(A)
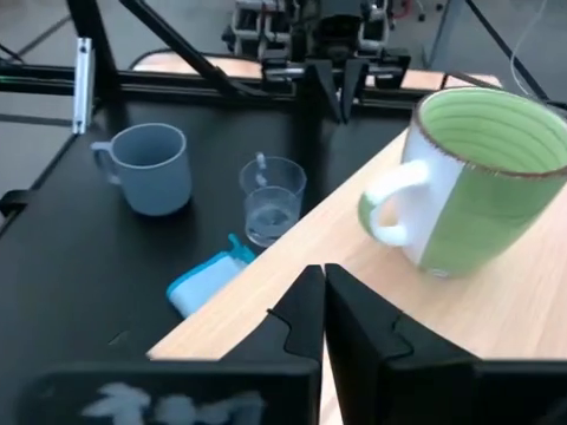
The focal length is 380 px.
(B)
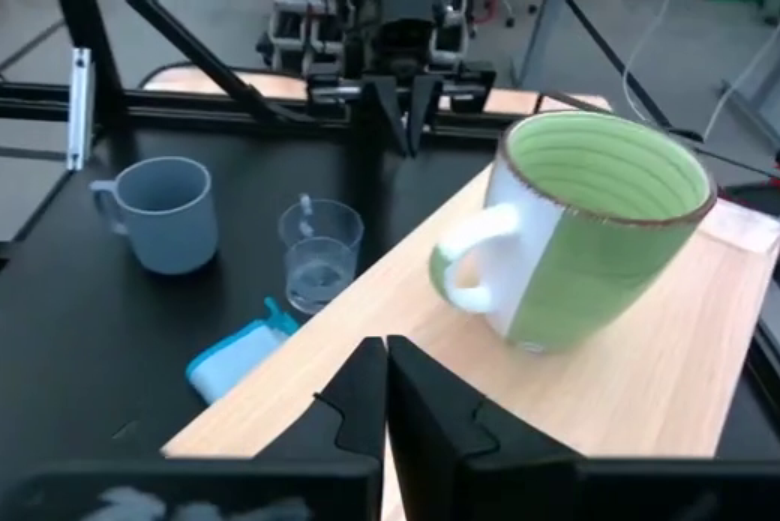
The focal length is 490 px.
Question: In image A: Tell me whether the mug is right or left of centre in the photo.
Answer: right

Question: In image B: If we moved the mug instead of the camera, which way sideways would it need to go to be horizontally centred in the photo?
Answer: left

